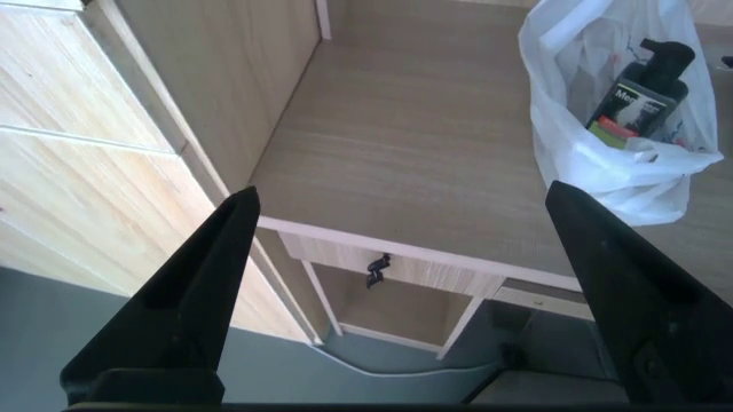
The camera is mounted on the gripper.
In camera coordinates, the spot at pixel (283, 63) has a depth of 44.1 centimetres.
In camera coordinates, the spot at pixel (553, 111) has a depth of 35.1 centimetres.
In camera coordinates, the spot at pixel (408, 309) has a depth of 87.3 centimetres.
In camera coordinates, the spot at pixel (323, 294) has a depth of 68.3 centimetres.
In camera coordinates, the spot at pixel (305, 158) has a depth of 43.2 centimetres.
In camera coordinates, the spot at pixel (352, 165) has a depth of 42.6 centimetres.
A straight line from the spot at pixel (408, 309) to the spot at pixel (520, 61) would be 57.9 centimetres long.
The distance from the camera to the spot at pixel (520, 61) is 49.7 centimetres.
